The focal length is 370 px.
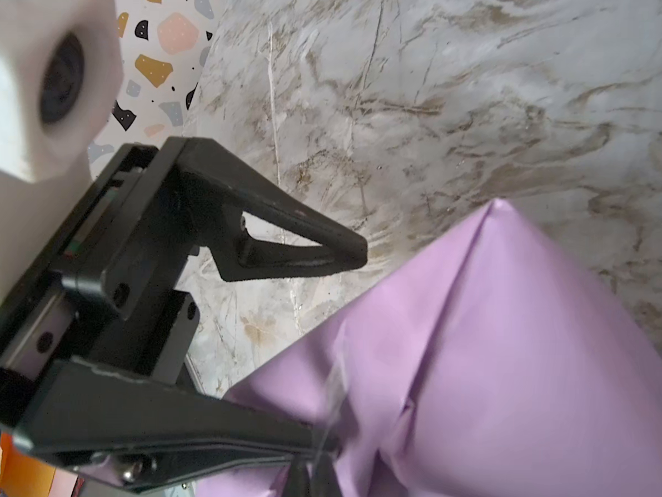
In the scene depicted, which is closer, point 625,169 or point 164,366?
point 164,366

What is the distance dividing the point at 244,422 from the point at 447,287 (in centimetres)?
6.3

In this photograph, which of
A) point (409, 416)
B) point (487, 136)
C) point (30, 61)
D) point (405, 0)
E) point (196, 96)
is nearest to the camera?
point (30, 61)

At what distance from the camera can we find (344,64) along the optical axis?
33.8 centimetres

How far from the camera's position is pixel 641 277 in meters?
0.173

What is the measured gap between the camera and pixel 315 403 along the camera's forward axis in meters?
0.116

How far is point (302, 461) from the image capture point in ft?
0.291

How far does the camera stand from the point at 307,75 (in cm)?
37.3

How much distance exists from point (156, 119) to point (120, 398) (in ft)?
2.061

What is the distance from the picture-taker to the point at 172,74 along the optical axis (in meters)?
0.607

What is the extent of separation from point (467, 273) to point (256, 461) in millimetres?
83

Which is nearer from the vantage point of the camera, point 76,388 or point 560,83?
point 76,388

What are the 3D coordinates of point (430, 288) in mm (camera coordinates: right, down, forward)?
(25, 10, 96)

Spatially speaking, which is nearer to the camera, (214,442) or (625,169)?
(214,442)

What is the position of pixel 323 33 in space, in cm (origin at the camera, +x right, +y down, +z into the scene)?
(-0.8, -19.4, 36.9)

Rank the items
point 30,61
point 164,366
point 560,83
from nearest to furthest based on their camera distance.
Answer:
1. point 30,61
2. point 164,366
3. point 560,83

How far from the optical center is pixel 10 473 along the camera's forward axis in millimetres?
677

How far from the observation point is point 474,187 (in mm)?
234

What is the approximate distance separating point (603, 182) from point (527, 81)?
7.2 cm

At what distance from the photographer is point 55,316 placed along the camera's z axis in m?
0.108

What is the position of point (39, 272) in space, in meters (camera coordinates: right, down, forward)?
(-0.088, 0.007, 0.108)

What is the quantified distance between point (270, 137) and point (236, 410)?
1.113 ft

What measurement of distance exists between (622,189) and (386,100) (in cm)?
16.7
